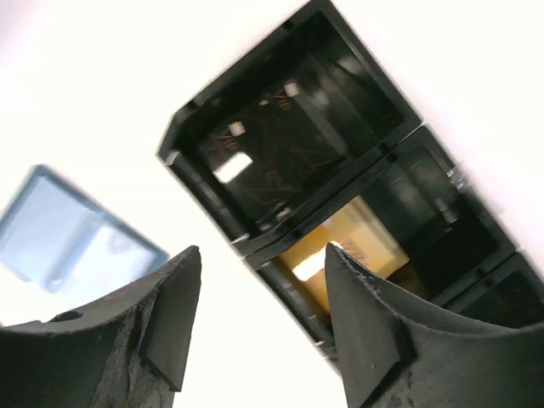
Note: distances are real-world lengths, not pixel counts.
### Distance of pixel (188, 95) relative to pixel (175, 331)? Tell me briefly.
Roughly 0.261 m.

### Distance of pixel (121, 52) from camera < 0.2 m?
no

### Which is farther from the spot the photo was taken from, pixel (175, 331) or pixel (188, 95)? Answer in a sentence.
It would be pixel (188, 95).

### What distance separates pixel (109, 65) from the camera? Answer in a sentence.
Pixel (109, 65) sits about 0.314 m away.

### How far is pixel (348, 218) from where the picture was taken? Tell me briefly.
About 0.312 m from the camera.

### 0.7 m: is pixel (10, 282) farther than that from the camera?
no

### Does pixel (329, 163) fall at a range of less than 0.15 m from the camera?
no

